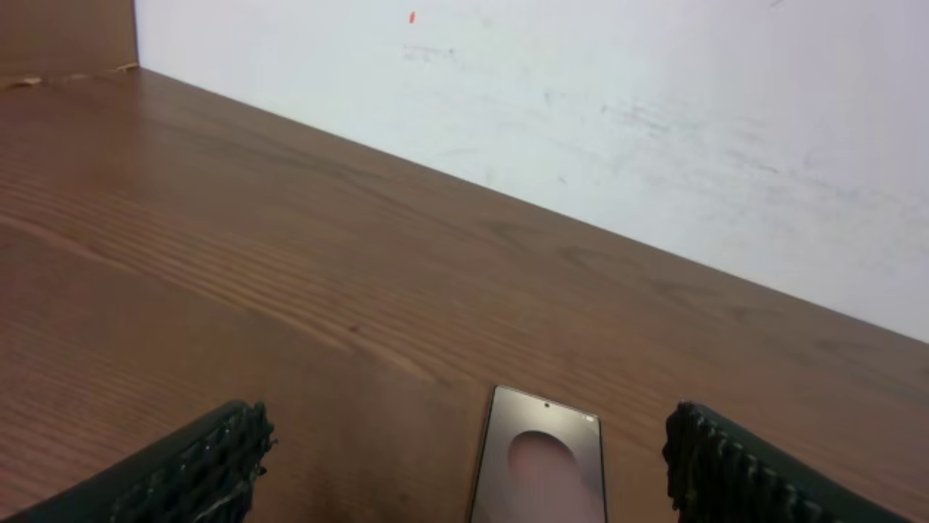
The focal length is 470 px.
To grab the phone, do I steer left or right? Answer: Right
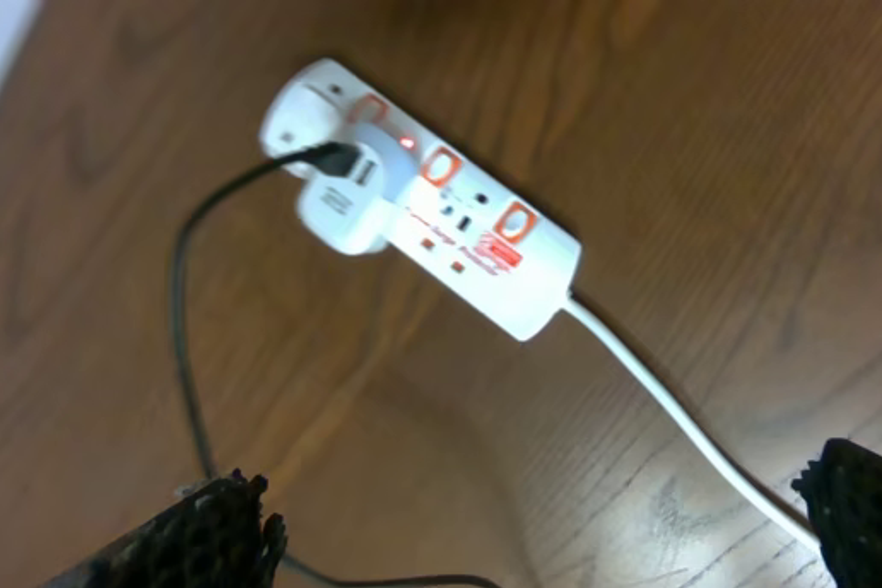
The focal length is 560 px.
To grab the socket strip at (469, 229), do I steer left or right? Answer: Left
